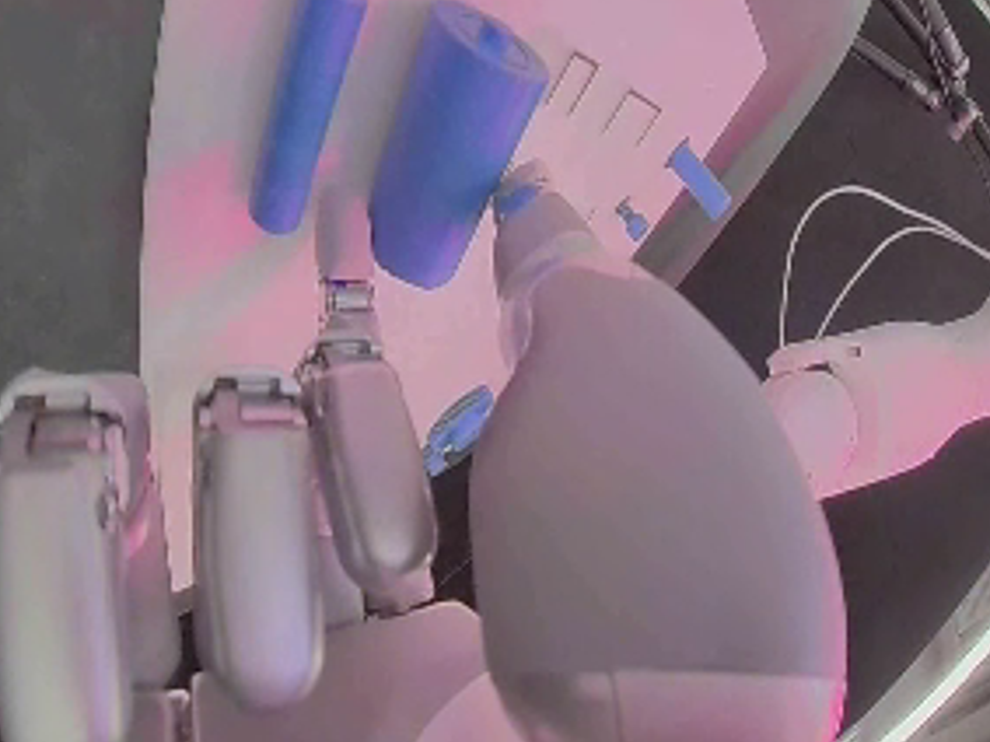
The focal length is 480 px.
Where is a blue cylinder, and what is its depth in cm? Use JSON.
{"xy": [470, 92], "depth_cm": 10.3}
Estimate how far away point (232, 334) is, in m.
0.149
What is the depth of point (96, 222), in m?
0.096
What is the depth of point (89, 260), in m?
0.100
